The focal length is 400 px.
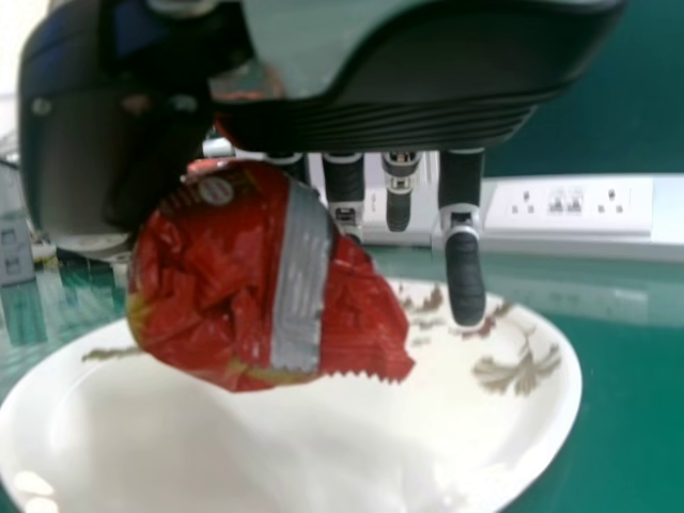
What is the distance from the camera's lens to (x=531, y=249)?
0.465 meters

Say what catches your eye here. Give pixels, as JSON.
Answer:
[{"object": "white socket panel", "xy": [571, 204]}]

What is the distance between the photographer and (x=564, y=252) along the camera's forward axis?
43.8cm
